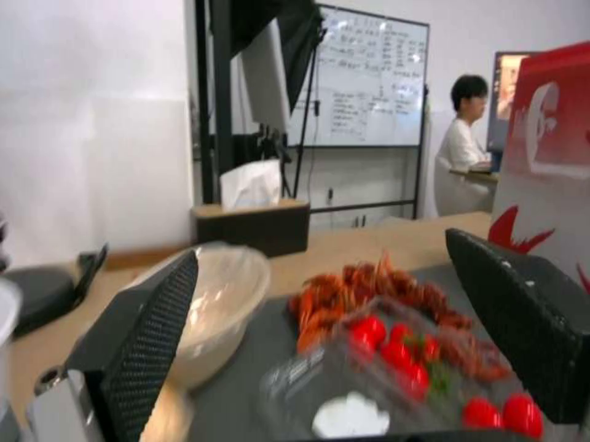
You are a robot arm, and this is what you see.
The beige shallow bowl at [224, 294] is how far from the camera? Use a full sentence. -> The beige shallow bowl at [224, 294] is at a depth of 0.372 m.
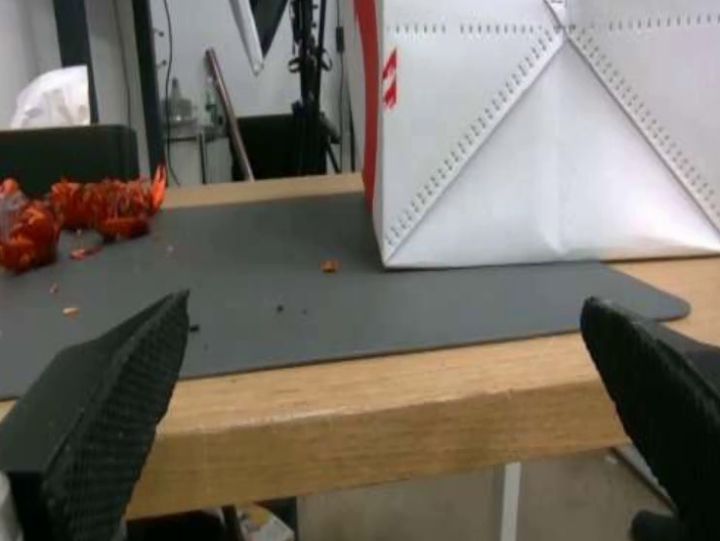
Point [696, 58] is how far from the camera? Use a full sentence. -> Point [696, 58] is at a depth of 0.253 m.
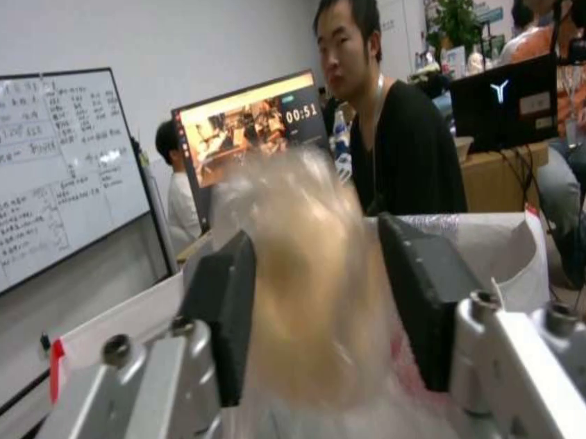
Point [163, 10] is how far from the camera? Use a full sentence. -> Point [163, 10] is at a depth of 3.183 m.
